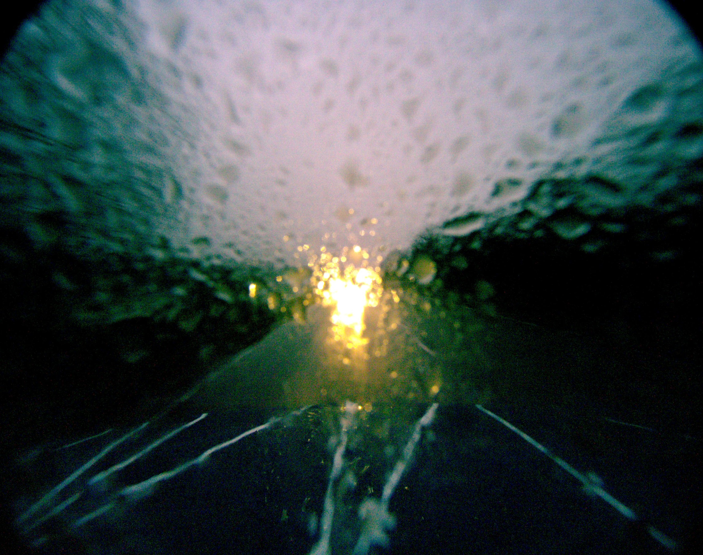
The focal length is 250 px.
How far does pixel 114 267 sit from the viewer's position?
37.5 ft

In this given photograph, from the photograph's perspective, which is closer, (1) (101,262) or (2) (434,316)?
(2) (434,316)

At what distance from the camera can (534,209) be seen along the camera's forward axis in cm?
1352

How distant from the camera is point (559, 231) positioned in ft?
40.7

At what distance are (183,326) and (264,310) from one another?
5274 mm

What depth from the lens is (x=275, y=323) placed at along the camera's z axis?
31.2ft

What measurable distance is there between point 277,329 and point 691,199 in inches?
594

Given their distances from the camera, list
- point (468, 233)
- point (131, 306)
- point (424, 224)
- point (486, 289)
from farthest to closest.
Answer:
point (131, 306), point (424, 224), point (468, 233), point (486, 289)

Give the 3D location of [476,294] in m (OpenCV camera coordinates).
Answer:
(8.90, 1.03, 17.83)

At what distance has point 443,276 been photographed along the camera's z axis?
29302 millimetres

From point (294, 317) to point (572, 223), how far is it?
48.9ft

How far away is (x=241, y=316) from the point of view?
51.5 ft

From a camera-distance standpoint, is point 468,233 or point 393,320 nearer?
point 393,320

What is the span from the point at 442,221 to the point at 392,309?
3754 cm

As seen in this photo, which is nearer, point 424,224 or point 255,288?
point 255,288

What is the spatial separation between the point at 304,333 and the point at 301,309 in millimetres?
6243

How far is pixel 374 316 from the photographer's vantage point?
405 inches

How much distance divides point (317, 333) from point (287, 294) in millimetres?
63696

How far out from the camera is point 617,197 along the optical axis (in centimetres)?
1022

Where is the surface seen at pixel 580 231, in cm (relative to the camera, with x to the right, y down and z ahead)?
(1029, -224, 1120)

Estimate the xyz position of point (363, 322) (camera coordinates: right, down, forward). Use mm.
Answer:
(384, 1547, 9143)

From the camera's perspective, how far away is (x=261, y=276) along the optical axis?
71.2 feet

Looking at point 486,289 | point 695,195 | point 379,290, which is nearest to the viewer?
point 695,195
